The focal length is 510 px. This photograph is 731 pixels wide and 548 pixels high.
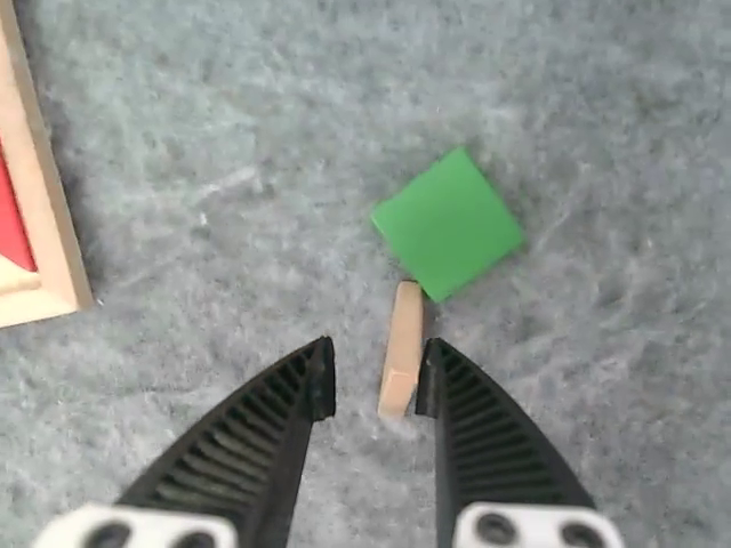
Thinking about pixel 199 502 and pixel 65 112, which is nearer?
pixel 199 502

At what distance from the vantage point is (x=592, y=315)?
17.5cm

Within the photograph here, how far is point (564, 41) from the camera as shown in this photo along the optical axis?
16.6 centimetres

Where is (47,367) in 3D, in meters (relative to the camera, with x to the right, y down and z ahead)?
(-0.113, 0.031, 0.175)

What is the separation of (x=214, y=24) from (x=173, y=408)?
0.13 meters

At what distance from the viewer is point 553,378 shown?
0.18 m

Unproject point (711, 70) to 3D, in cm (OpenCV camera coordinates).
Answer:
(10.8, -6.7, 16.8)

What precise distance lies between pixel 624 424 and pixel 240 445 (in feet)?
0.47

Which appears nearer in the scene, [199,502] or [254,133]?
[199,502]

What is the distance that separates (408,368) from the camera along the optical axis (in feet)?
0.52

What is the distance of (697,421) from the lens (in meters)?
0.18

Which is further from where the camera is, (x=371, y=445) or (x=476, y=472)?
(x=371, y=445)

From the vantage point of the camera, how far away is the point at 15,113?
155 mm

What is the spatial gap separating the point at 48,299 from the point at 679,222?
0.673 feet

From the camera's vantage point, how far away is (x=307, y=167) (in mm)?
168

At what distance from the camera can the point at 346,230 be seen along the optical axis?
0.563 ft

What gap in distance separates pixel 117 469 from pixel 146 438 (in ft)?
0.05

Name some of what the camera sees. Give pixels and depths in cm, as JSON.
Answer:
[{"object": "green square", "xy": [448, 223], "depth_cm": 16.3}]
